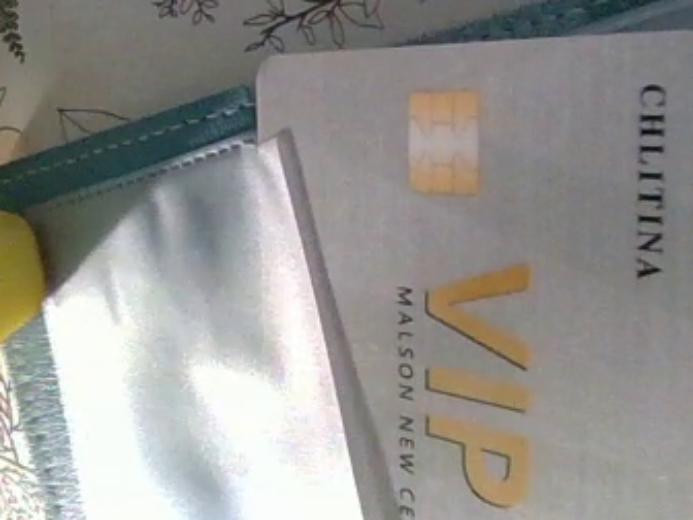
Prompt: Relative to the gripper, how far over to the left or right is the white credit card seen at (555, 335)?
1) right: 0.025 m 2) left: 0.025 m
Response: 1

